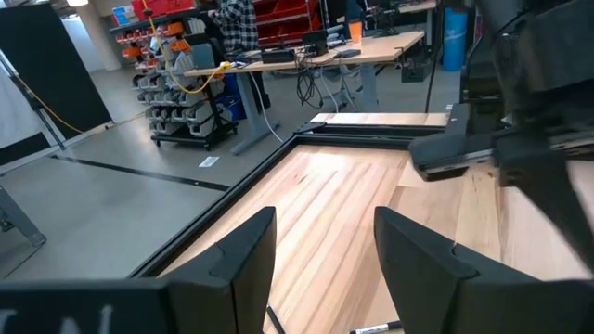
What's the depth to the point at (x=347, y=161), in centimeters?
57.6 centimeters
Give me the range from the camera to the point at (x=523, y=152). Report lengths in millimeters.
166 millimeters
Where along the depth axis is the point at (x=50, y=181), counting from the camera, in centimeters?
311.1 centimeters
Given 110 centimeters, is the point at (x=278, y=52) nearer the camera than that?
No
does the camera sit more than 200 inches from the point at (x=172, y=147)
No
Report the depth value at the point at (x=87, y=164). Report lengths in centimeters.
332.5 centimeters
